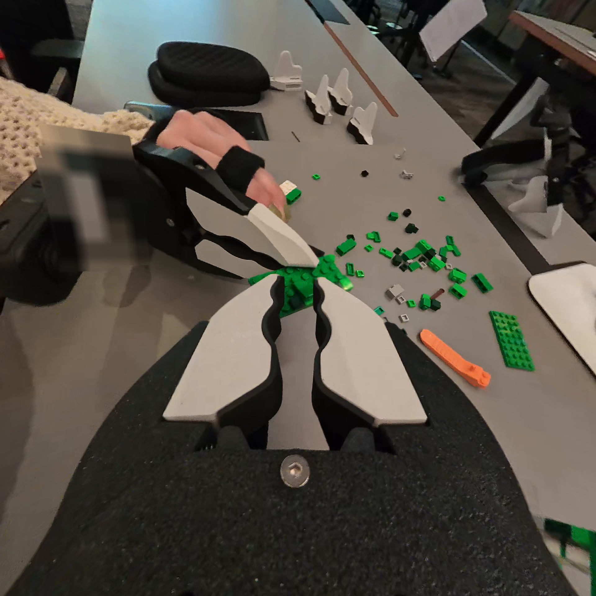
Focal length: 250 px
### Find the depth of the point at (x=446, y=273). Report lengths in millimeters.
It's about 309 mm away.

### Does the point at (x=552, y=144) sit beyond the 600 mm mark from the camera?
No.

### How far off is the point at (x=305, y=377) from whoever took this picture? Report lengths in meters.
Its depth is about 0.216 m.

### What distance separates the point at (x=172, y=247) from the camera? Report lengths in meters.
The depth is 0.193 m.

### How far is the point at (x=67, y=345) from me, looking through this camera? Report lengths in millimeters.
It's about 193 mm away.

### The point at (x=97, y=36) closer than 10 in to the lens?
No.

